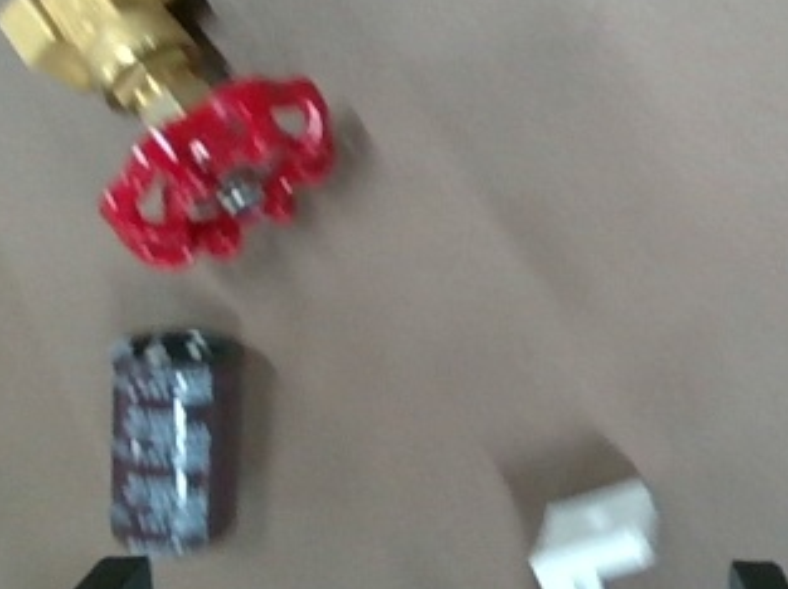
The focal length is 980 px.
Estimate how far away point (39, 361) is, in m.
0.250
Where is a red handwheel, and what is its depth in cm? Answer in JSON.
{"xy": [205, 162], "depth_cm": 18.6}
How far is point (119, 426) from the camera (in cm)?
22.0
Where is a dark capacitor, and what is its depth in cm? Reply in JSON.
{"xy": [174, 436], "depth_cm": 21.9}
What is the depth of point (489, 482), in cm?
23.9
